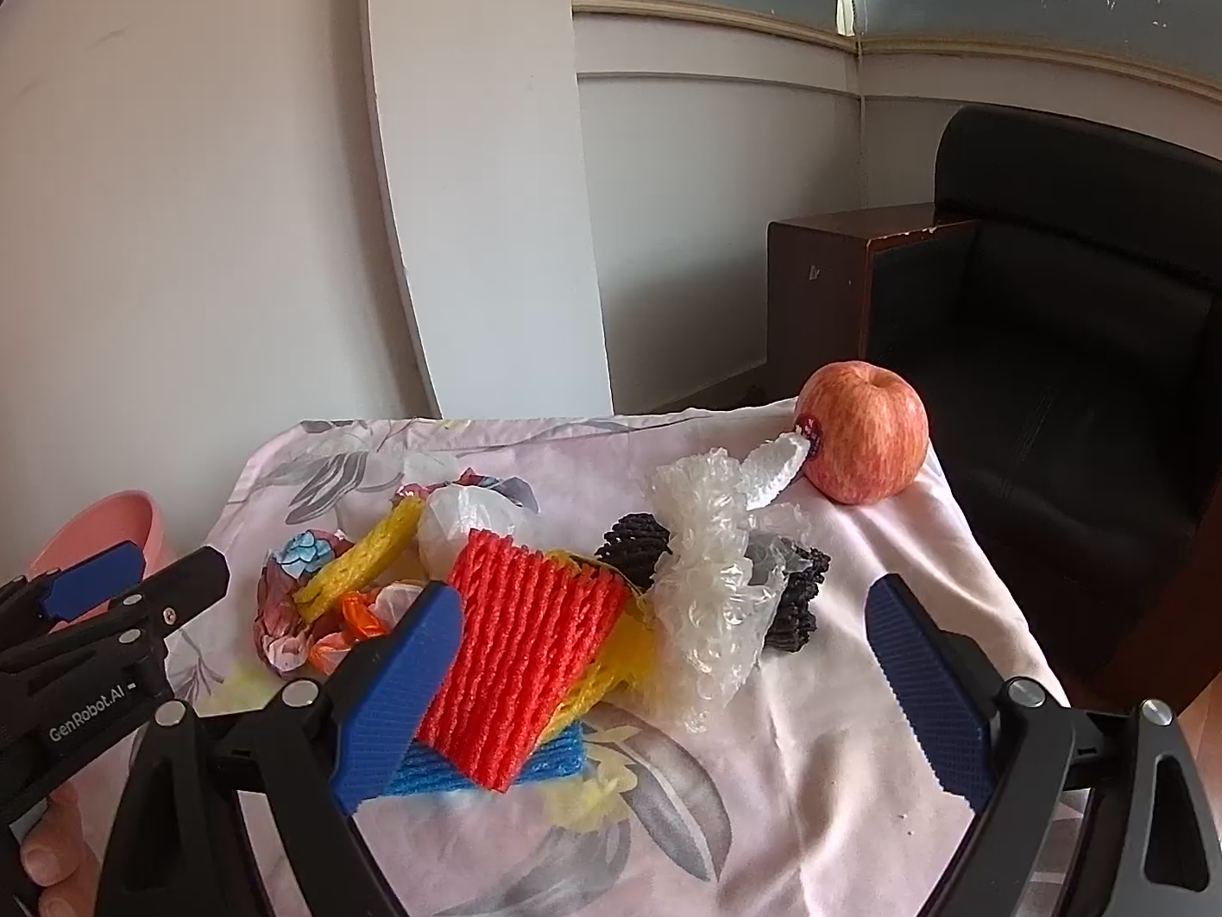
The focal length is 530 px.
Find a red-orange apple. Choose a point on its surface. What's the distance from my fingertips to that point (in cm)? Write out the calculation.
Where the fingertips would meet: at (670, 580), depth ≈ 12.9 cm
Red-orange apple: at (860, 415), depth ≈ 26.8 cm
Forward = object depth − fingertip depth = 26.8 − 12.9 = 13.9 cm
Right of the fingertips ≈ 10.1 cm
Down from the fingertips ≈ -4.6 cm
Straight-line distance = √(forward² + right² + down²) = √(13.9² + 10.1² + (-4.6)²) = 17.8 cm
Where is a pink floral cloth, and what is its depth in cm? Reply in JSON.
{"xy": [779, 844], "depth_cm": 14.3}
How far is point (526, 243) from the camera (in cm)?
66.6
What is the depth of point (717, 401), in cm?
133.1
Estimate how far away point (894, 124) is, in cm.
119.4
